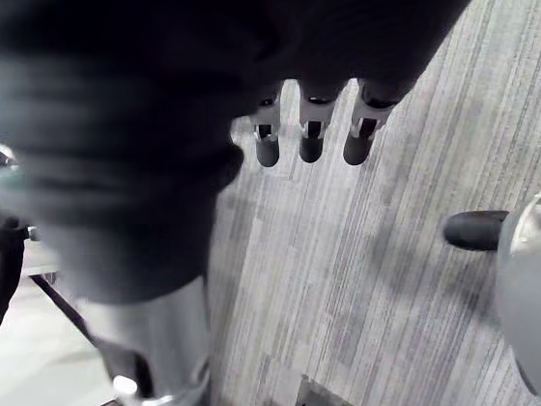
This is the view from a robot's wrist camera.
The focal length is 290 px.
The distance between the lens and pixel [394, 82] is nine centimetres.
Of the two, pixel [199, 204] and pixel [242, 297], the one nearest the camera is pixel [199, 204].
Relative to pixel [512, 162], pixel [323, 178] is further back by eighteen centimetres.
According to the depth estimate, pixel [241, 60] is five centimetres from the camera.
